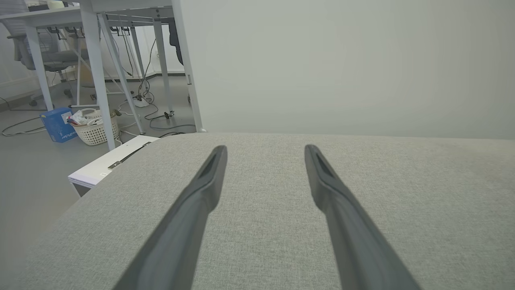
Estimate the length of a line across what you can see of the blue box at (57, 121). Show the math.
Real span: about 23.7 cm
Edges: (54, 109), (64, 142)
Span in pixels = sqrt((64 - 54)^2 + (142 - 109)^2) = 34 px
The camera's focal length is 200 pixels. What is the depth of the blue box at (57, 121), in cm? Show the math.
Distance from the camera = focal length * real span / span in pixels = 200 * 23.7 / 34 = 139.4 cm
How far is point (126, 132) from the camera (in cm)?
138.9
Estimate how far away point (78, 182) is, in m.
0.681
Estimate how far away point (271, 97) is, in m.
0.685
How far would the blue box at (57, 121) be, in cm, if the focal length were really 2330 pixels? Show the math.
Distance from the camera = focal length * real span / span in pixels = 2330 * 23.7 / 34 = 1624.1 cm
